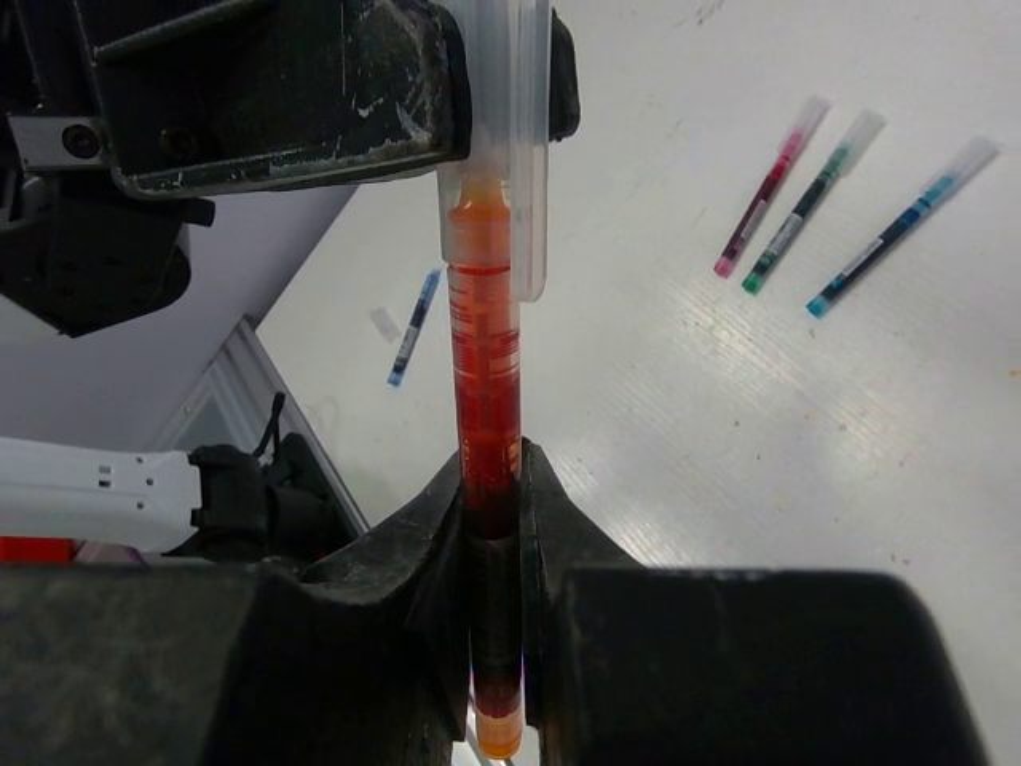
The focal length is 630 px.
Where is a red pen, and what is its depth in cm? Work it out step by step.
Pixel: (814, 110)
Edge pixels: (716, 274), (820, 100)
Size in pixels = √((820 − 716)² + (274 − 100)²) = 203 px
Physical size ≈ 14.5 cm
Distance = focal length × physical size ÷ size in pixels = 630 × 14.5 ÷ 203 = 45.0 cm
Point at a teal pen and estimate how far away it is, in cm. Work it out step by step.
Pixel: (870, 123)
Edge pixels: (745, 289), (877, 113)
Size in pixels = √((877 − 745)² + (289 − 113)²) = 220 px
Physical size ≈ 14.7 cm
Distance = focal length × physical size ÷ size in pixels = 630 × 14.7 ÷ 220 = 42.1 cm
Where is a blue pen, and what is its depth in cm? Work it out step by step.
Pixel: (977, 155)
Edge pixels: (817, 314), (989, 142)
Size in pixels = √((989 − 817)² + (314 − 142)²) = 243 px
Physical size ≈ 14.3 cm
Distance = focal length × physical size ÷ size in pixels = 630 × 14.3 ÷ 243 = 37.1 cm
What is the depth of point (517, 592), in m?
0.114
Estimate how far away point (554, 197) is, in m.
0.551
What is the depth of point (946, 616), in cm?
33.2
